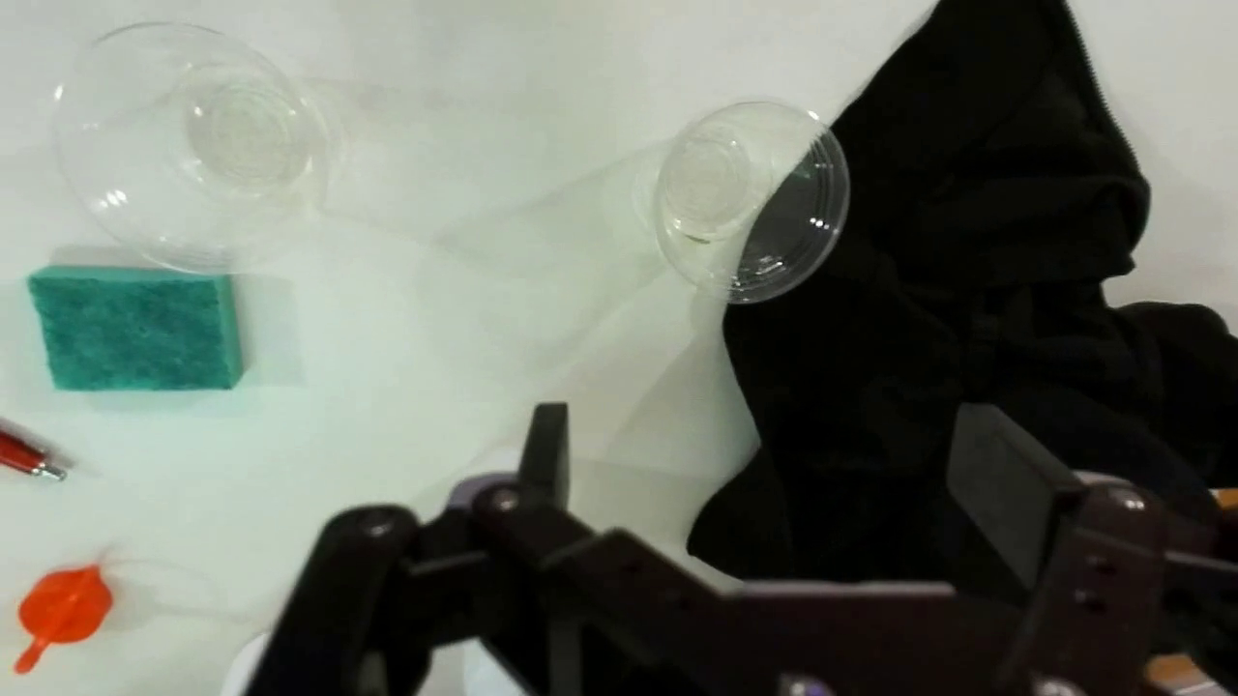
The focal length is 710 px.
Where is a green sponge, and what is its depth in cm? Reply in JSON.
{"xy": [141, 330], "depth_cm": 35.5}
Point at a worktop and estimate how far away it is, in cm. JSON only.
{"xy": [386, 388], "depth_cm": 41.4}
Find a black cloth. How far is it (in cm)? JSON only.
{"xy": [918, 337], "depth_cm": 40.3}
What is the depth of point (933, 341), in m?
0.401
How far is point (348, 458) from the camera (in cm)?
42.8
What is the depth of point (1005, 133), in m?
0.398
